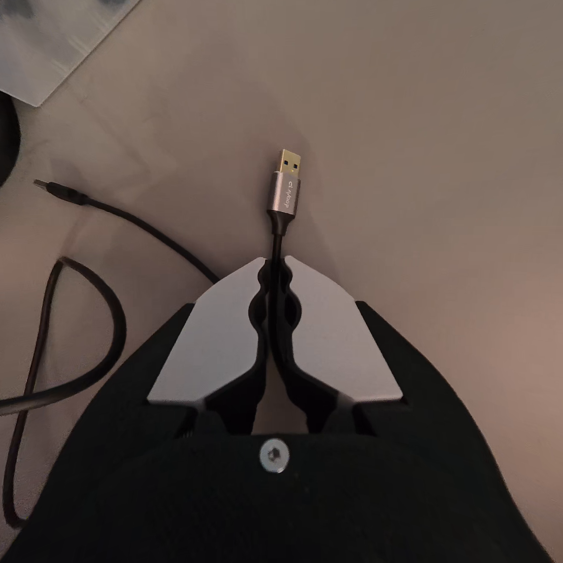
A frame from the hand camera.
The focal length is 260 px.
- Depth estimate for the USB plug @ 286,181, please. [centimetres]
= 13.8
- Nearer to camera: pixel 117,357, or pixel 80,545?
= pixel 80,545
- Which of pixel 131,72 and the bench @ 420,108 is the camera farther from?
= pixel 131,72
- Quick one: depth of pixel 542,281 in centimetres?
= 11.6
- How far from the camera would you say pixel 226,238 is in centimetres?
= 15.7
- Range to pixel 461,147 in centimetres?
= 12.5
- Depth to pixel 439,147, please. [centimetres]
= 12.7
